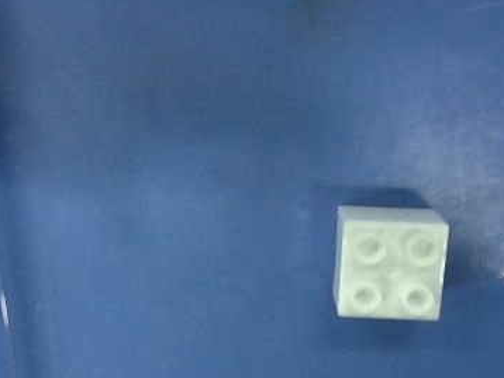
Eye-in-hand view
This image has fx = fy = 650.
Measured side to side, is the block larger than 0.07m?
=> nope
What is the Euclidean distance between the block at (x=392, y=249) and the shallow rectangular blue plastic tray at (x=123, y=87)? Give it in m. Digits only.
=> 0.103
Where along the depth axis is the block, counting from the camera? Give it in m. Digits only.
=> 0.207
